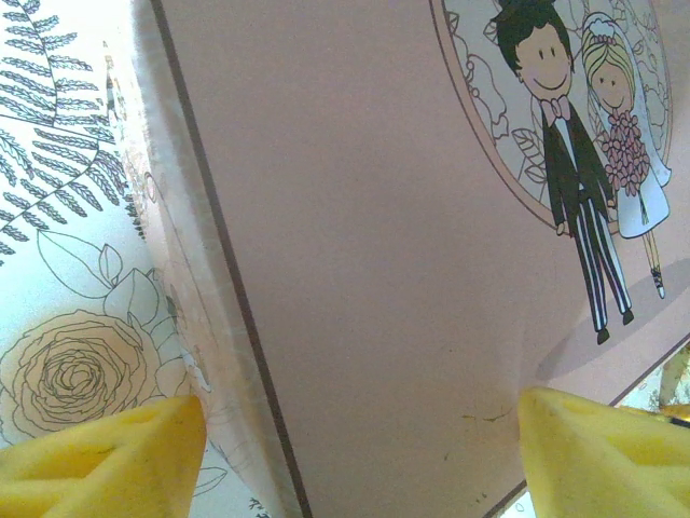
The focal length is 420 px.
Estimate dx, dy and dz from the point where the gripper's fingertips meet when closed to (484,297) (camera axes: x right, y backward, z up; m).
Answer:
(0.029, -0.001, 0.026)

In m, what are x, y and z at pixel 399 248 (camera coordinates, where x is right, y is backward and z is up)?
(0.010, -0.084, 0.002)

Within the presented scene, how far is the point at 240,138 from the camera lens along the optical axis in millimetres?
68

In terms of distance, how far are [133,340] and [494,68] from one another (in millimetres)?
129

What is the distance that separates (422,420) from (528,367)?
3.4 centimetres

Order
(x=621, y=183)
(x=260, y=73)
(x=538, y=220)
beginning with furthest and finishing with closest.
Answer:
(x=621, y=183), (x=538, y=220), (x=260, y=73)

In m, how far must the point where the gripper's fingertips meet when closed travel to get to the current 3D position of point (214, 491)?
0.078

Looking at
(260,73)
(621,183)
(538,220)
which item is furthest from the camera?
(621,183)

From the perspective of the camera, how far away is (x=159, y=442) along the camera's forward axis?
0.247 ft

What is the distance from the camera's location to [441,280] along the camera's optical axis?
88 millimetres

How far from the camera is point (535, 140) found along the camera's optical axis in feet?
0.353

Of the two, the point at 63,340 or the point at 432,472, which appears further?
the point at 63,340

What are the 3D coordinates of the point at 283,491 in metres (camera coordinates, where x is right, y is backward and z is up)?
(-0.011, -0.070, -0.039)

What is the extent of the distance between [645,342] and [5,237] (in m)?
0.190

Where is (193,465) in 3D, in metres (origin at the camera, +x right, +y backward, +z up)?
(-0.034, -0.090, -0.044)

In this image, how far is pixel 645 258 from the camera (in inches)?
5.14

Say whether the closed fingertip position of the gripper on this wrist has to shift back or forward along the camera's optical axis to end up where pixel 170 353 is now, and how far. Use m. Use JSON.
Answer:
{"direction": "forward", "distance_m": 0.043}

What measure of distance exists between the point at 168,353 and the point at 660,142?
0.177m

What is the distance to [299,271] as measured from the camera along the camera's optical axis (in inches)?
2.84

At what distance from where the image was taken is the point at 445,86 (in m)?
0.093

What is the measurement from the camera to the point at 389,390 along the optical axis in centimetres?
8.0

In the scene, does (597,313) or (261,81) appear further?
(597,313)

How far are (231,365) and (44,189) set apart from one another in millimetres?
95

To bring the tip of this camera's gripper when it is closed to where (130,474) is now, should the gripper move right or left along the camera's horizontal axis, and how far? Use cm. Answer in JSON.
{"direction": "left", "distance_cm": 3.6}

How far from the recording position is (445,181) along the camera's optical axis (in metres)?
0.091

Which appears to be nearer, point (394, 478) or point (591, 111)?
point (394, 478)

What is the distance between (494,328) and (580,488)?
0.036m
